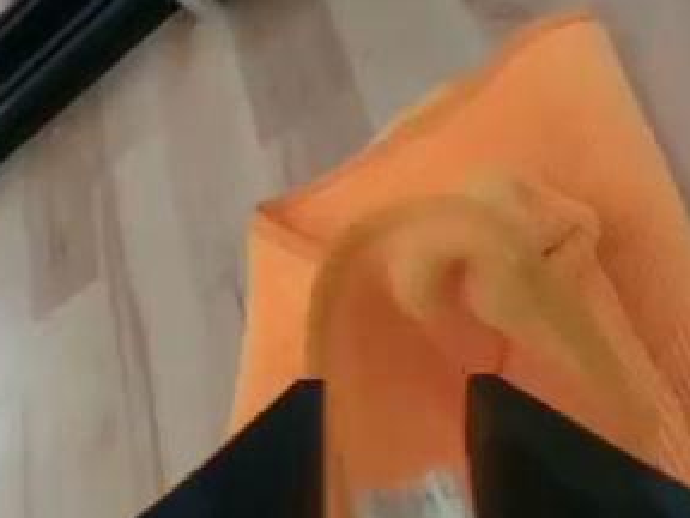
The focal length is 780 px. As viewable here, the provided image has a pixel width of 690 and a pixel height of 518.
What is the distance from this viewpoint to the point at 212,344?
26.3cm

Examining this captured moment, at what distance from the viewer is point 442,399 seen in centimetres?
18.0

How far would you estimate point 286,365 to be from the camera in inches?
8.89

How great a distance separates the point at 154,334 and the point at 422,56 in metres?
0.14

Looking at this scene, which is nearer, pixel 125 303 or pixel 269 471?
pixel 269 471

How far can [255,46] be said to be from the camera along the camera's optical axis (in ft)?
1.00

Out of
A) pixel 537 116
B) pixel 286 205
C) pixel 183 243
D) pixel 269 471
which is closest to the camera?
pixel 269 471

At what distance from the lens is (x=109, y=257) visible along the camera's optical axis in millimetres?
313

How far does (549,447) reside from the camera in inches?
3.18

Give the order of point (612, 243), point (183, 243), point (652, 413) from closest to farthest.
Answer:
point (652, 413), point (612, 243), point (183, 243)

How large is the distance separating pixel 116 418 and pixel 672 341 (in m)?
0.19

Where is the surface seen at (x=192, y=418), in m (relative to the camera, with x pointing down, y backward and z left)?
(0.053, -0.257, 0.051)

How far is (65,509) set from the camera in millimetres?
276

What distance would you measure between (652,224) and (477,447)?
0.361 ft

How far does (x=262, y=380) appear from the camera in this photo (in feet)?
0.75

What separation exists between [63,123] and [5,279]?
7.9 centimetres

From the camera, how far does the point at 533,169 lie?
20.7 centimetres

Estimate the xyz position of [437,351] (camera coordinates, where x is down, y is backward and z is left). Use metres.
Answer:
(0.022, -0.181, -0.021)

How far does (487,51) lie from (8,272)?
240 mm

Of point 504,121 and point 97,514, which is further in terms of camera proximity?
point 97,514

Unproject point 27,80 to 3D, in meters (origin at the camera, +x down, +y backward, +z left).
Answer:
(-0.085, -0.365, 0.151)

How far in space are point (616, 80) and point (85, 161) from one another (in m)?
0.23

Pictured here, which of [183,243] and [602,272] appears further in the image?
[183,243]
